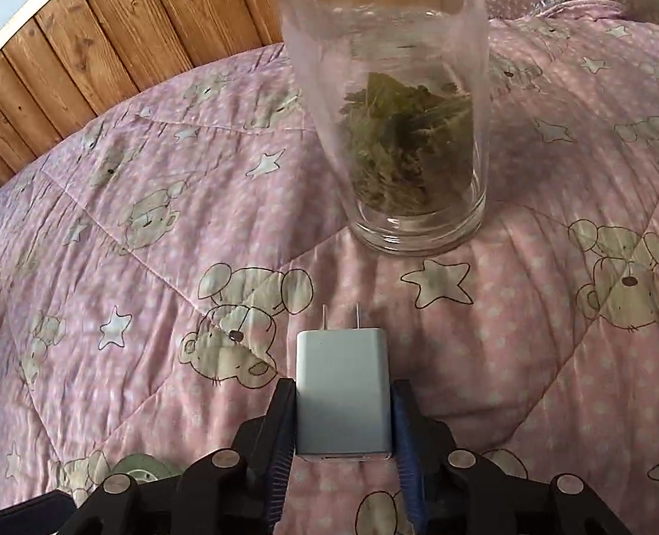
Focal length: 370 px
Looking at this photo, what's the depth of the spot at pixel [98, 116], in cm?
about 43.3 centimeters

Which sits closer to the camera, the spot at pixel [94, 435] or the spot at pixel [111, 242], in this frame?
the spot at pixel [94, 435]

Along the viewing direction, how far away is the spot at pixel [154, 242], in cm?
about 21.1 centimeters

